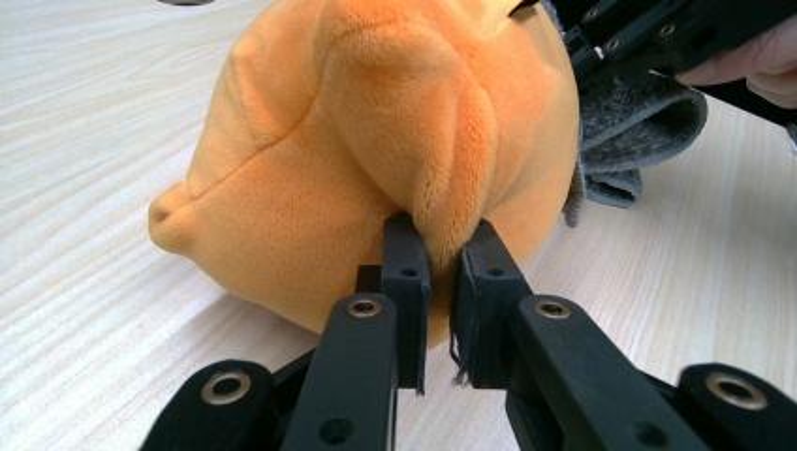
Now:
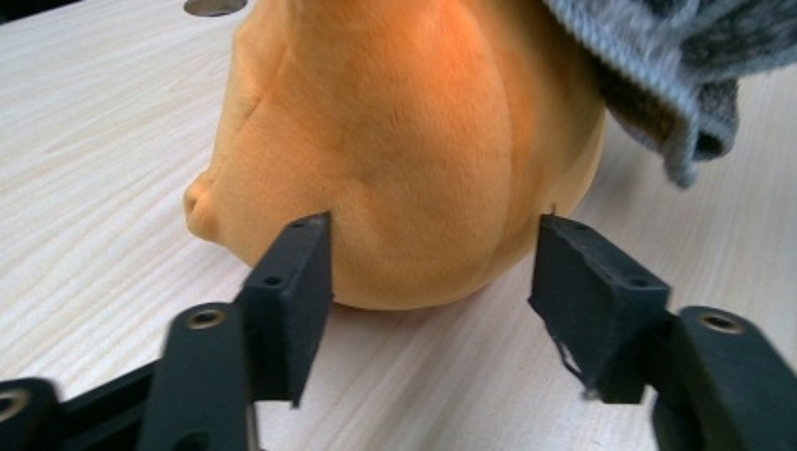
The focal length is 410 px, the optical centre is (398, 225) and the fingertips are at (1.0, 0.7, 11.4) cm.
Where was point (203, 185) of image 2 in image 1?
[181, 199]
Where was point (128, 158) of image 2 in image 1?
[74, 147]
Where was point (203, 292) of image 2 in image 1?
[153, 298]
